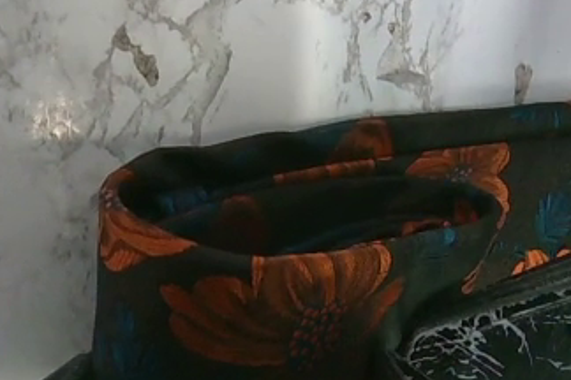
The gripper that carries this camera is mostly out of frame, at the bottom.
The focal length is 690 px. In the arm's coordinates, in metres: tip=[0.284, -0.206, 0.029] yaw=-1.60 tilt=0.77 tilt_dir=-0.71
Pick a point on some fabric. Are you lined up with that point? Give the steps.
Fabric: at (265, 211)
Where the gripper would land if it went straight down: (234, 366)
Gap right in the image ≈ 0.009 m
Gap up in the image ≈ 0.032 m
Image right, in the arm's axes = (cos(yaw), sin(yaw)) = (cos(-1.60), sin(-1.60)) = (-0.029, -1.000)
Image up, in the arm's axes = (-sin(yaw), cos(yaw)) = (1.000, -0.029)
Move = gap right × image right + gap up × image up = 0.009 × (-0.029, -1.000) + 0.032 × (1.000, -0.029) = (0.032, -0.010) m
Goal = tip + move = (0.284, -0.206) + (0.032, -0.010) = (0.316, -0.216) m
Distance to move = √(0.032² + (-0.010)²) = 0.034 m
Lined up (within 0.02 m)? 0.034 ≥ 0.02, so no
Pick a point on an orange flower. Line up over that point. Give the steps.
Orange flower: at (300, 322)
Where the gripper would land if it went straight down: (234, 366)
Gap right in the image ≈ -0.002 m
Gap up in the image ≈ 0.019 m
Image right, in the arm's axes = (cos(yaw), sin(yaw)) = (cos(-1.60), sin(-1.60)) = (-0.029, -1.000)
Image up, in the arm's axes = (-sin(yaw), cos(yaw)) = (1.000, -0.029)
Move = gap right × image right + gap up × image up = -0.002 × (-0.029, -1.000) + 0.019 × (1.000, -0.029) = (0.019, 0.001) m
Goal = tip + move = (0.284, -0.206) + (0.019, 0.001) = (0.303, -0.205) m
Distance to move = √(0.019² + 0.001²) = 0.019 m
Lined up already (within 0.02 m)? 0.019 < 0.02, so yes
